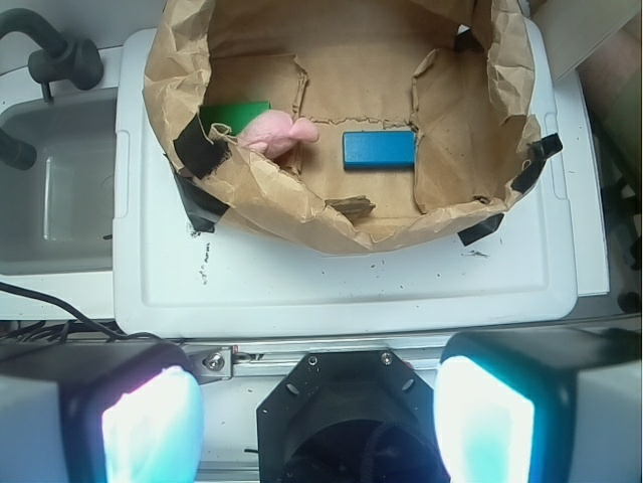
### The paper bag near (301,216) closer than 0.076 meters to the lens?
no

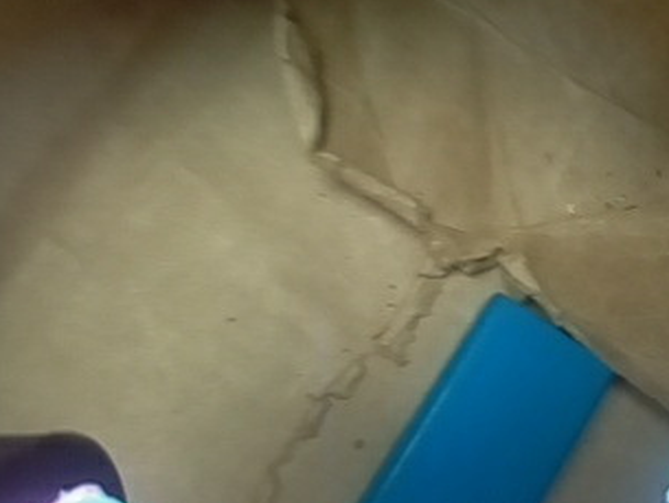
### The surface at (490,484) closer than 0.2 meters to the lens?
yes

